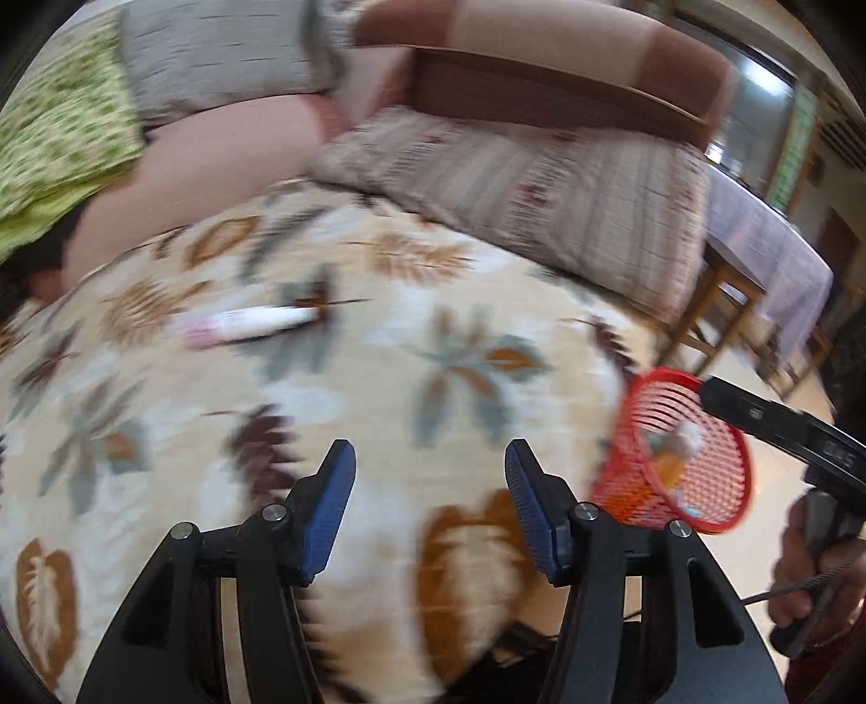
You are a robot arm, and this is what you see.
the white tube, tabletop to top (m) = 0.021
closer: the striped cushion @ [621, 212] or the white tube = white tube
